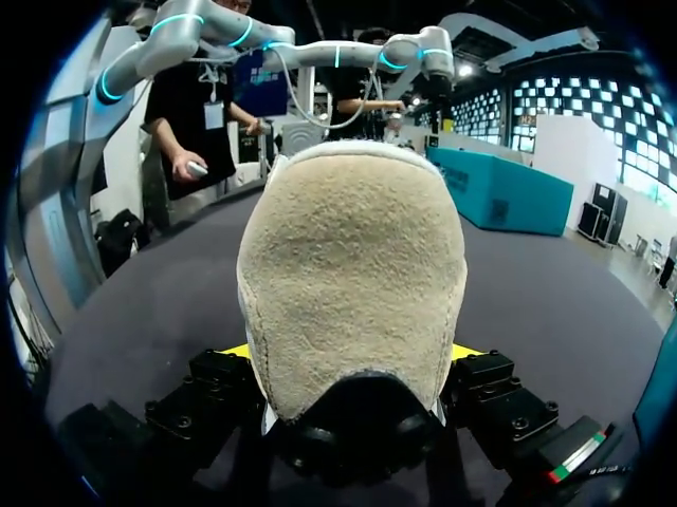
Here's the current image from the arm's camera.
1. Let me check the distance from the surface at (285, 142) to the surface at (311, 133). Spell it out.
Forty-one centimetres.
2. From this vantage point, how far off is the surface at (390, 195)? Spell it out.
Six centimetres.
3. Checking: how far is the surface at (440, 397) from my camera right now? Spell it out.
Eight centimetres.
4. is the surface at (363, 335) closer than 2.7 centimetres to the camera
Answer yes or no.
No.
5. Which one is less deep in the scene, the surface at (285, 142) or the surface at (165, 310)?
The surface at (165, 310).
6. Estimate the distance between the camera and the surface at (311, 133). Spell it out.
Two hundred seventy-seven centimetres.
7. Can you measure the surface at (165, 310) to the surface at (363, 335)? Spell it out.
Twenty-two centimetres.
